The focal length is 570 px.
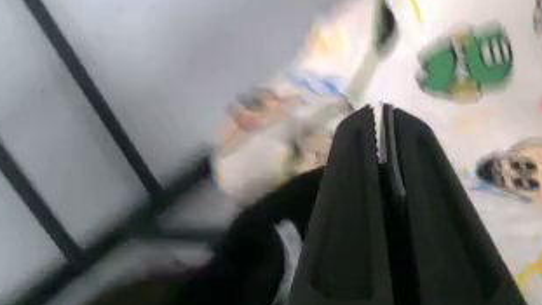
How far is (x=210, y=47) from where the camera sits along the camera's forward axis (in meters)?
0.910

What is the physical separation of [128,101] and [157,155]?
0.088 m

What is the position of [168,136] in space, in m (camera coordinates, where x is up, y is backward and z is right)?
(0.024, -0.854, -0.149)

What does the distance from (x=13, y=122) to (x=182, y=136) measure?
0.762 ft

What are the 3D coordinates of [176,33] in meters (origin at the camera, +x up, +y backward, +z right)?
(0.181, -0.875, -0.140)

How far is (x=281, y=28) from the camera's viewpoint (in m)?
1.004

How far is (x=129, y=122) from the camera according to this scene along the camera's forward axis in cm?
81.8

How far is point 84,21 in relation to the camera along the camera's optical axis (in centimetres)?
78.8

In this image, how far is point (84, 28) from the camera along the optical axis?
2.582ft

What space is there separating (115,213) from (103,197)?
0.028 meters

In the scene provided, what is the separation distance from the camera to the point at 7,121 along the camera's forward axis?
72.2cm

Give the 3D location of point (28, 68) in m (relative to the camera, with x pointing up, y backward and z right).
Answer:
(0.105, -0.739, -0.301)

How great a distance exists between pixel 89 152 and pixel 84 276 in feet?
0.529

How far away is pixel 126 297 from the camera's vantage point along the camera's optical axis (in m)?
0.755

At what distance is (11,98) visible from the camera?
72.4 centimetres

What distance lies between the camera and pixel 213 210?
2.934 ft

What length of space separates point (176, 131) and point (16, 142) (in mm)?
221

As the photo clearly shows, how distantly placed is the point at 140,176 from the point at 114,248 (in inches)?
4.12
